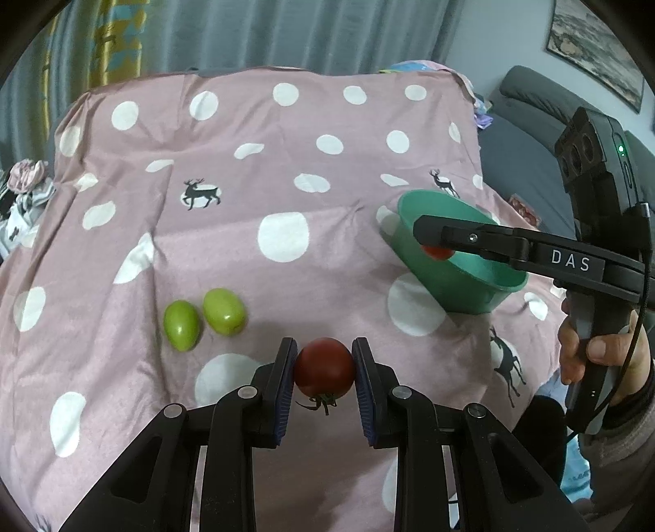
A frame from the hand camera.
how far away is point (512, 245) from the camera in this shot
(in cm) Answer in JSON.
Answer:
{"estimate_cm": 9.1}
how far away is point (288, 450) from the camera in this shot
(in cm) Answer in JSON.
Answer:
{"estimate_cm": 15.9}
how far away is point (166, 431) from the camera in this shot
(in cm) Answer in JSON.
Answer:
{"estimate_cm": 5.4}
